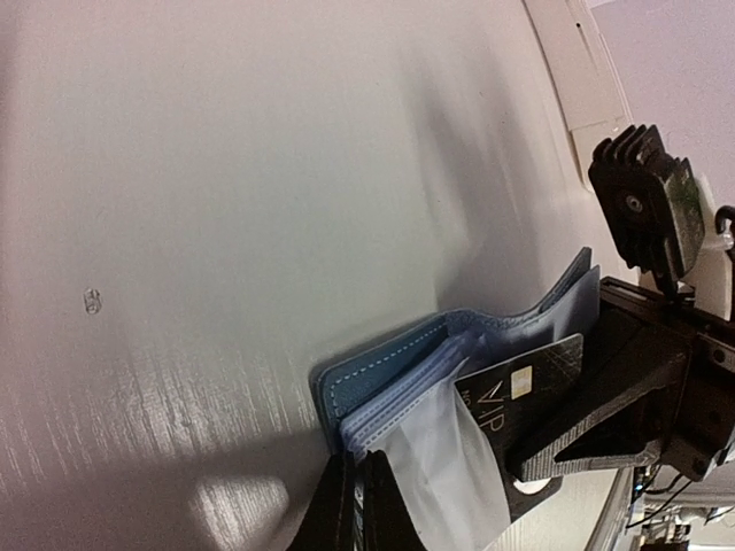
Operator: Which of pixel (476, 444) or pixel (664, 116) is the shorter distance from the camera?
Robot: pixel (476, 444)
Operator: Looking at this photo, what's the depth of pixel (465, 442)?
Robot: around 0.121 m
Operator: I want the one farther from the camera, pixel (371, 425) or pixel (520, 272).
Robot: pixel (520, 272)
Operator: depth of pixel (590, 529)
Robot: around 0.292 m
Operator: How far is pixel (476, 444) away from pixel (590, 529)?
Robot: around 0.334 m
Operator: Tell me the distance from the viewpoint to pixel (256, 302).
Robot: around 0.089 m
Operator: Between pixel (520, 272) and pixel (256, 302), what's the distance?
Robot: around 0.148 m
